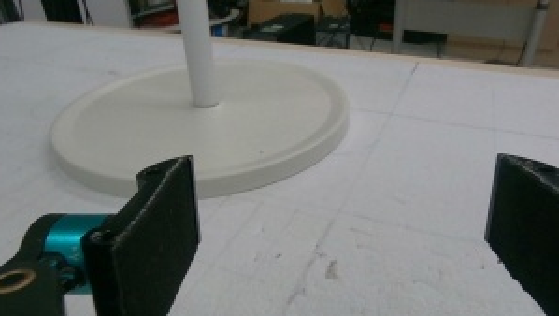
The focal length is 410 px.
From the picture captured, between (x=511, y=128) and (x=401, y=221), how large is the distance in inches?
5.61

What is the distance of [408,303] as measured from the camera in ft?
0.519

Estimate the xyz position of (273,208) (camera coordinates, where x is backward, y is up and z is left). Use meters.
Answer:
(-0.214, -0.027, 0.003)

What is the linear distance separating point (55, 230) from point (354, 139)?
22.1cm

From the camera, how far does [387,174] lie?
0.778 feet

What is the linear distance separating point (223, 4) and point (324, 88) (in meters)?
3.033

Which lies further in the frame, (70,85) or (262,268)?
(70,85)

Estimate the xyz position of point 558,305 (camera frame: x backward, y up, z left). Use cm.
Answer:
(-7.4, -2.8, -5.3)

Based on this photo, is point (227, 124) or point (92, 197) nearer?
point (92, 197)

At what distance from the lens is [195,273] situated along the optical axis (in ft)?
0.583

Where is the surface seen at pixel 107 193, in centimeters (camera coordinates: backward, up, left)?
(-23.2, -2.0, 9.6)

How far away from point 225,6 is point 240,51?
284.5cm

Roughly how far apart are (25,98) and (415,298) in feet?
1.172

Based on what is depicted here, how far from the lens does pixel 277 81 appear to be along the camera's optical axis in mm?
343

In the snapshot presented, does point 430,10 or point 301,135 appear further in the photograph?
point 430,10

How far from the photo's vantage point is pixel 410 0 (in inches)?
72.95

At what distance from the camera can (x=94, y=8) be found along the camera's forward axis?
215.3 centimetres

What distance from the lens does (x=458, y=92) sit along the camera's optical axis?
0.340 m

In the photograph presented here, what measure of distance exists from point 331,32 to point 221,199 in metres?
1.667

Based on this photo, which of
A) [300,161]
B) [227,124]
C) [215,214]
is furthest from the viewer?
[227,124]

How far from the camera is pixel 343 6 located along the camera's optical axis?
2.811m

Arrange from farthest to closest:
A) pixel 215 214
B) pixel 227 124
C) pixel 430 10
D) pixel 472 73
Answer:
pixel 430 10
pixel 472 73
pixel 227 124
pixel 215 214

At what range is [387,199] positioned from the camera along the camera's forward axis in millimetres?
217
